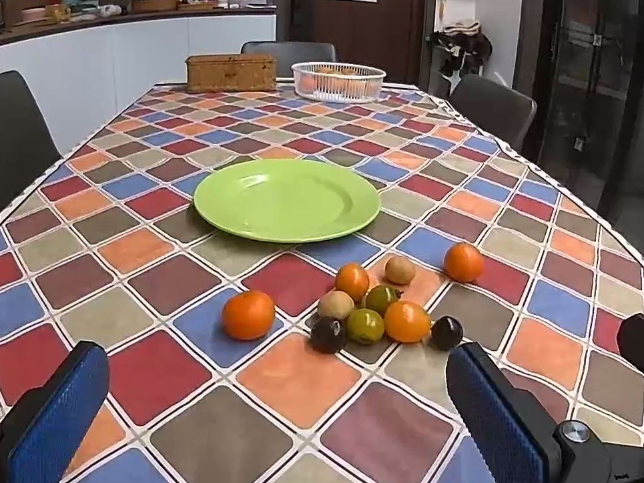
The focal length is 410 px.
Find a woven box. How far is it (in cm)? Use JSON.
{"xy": [250, 71], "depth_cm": 109.3}
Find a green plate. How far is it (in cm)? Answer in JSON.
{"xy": [287, 201], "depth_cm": 50.1}
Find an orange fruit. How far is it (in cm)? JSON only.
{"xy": [247, 312], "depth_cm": 29.4}
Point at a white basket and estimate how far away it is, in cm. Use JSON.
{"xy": [317, 81], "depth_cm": 100.8}
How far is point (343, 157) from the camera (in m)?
0.655
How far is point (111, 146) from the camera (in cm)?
70.5
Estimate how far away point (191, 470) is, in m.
0.208
